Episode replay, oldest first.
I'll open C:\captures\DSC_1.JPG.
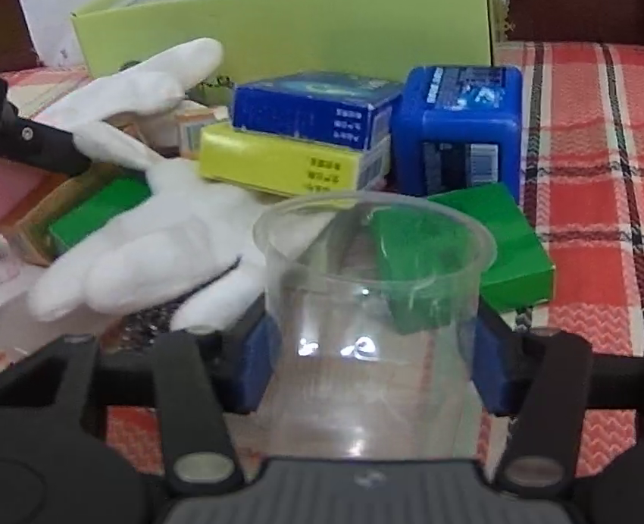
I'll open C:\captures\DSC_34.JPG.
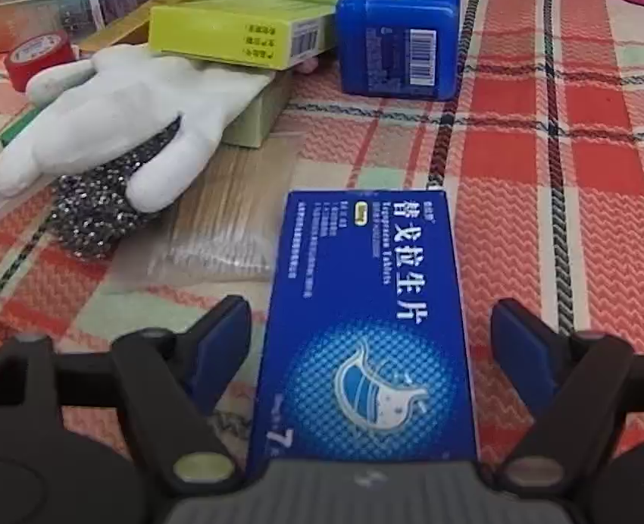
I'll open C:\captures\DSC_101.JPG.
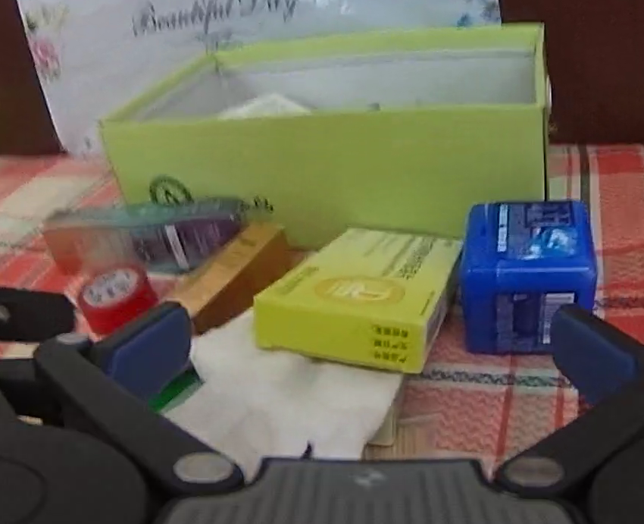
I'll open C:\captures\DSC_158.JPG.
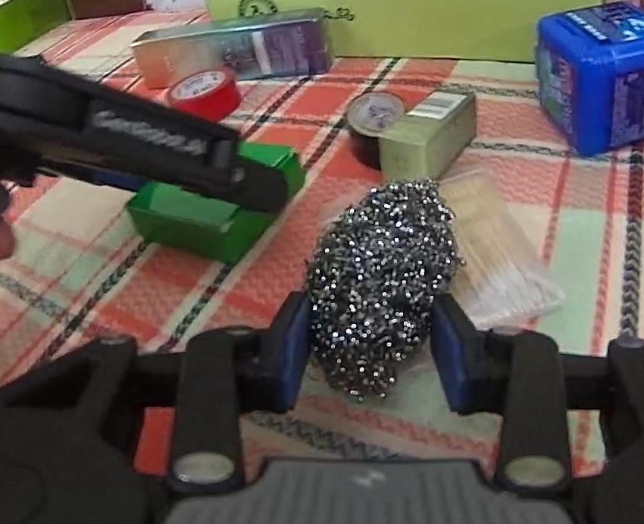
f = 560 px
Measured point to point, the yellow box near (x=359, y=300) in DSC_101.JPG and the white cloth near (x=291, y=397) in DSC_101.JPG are 4 cm apart.
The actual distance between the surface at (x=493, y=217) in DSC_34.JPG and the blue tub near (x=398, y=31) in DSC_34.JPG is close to 10 cm.
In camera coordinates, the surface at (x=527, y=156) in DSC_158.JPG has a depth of 25 cm.
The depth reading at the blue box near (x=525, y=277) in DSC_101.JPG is 22 cm.
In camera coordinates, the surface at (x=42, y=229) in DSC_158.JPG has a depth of 29 cm.
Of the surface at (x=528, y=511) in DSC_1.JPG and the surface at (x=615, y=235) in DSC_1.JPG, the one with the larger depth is the surface at (x=615, y=235) in DSC_1.JPG.
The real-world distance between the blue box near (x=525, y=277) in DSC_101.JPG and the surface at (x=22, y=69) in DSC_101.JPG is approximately 59 cm.
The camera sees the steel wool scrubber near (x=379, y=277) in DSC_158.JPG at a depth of 13 cm.
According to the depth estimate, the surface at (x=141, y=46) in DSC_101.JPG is 49 cm from the camera.
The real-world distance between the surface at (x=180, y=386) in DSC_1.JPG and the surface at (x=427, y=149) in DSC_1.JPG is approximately 19 cm.
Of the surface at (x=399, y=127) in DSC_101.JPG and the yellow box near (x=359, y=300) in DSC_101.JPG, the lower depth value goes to the yellow box near (x=359, y=300) in DSC_101.JPG.
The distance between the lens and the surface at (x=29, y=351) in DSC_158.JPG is 22 cm.
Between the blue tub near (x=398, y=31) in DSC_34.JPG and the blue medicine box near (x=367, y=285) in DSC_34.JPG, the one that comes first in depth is the blue medicine box.
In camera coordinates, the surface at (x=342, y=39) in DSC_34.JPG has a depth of 25 cm.
